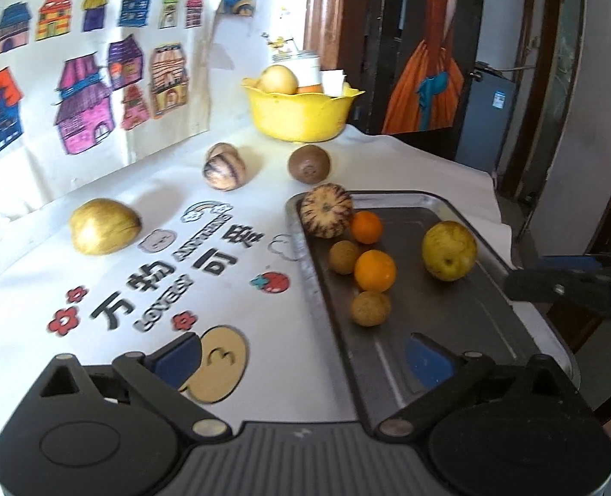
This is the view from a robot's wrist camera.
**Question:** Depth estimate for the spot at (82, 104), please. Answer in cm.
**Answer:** About 25.9 cm.

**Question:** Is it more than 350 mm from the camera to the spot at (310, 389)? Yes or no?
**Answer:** No.

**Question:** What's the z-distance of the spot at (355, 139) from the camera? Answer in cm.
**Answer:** About 57.9 cm.

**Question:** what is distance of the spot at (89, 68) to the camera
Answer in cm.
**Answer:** About 24.7 cm.

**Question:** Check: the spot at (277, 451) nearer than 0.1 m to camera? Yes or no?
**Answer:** Yes.

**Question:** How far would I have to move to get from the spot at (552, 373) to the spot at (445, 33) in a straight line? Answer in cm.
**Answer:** About 121.6 cm.

